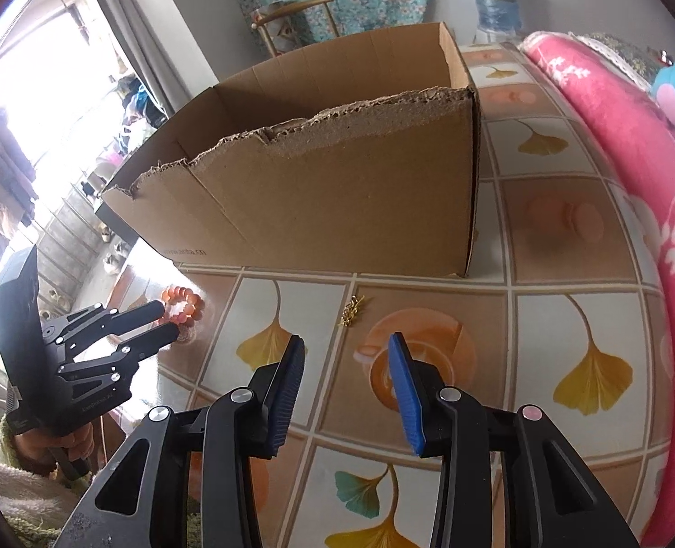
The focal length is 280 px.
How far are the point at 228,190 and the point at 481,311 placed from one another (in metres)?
0.152

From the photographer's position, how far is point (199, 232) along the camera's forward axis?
187 mm

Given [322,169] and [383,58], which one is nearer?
[322,169]

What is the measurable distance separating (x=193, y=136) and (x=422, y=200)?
0.301 metres

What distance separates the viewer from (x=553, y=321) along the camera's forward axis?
0.116 meters

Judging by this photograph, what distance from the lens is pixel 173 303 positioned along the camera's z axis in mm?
224

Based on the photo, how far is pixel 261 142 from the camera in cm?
10.1

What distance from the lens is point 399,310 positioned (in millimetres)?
156

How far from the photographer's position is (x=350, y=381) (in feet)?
0.468

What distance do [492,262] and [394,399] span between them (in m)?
0.099

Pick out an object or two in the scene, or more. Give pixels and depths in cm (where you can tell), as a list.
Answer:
- pink floral blanket (646, 167)
- table (561, 259): 12.9 cm
- box (339, 195): 12.0 cm
- small gold chain (352, 311)

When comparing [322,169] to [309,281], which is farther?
[309,281]

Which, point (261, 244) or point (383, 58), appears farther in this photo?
point (383, 58)

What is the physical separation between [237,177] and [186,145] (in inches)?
8.73

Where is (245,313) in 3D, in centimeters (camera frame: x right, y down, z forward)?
(-6.7, 2.8, 19.2)

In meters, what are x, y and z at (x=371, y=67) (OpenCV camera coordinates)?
(0.034, -0.217, 0.231)

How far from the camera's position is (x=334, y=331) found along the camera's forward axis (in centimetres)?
16.3

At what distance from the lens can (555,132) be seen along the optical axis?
0.174 meters
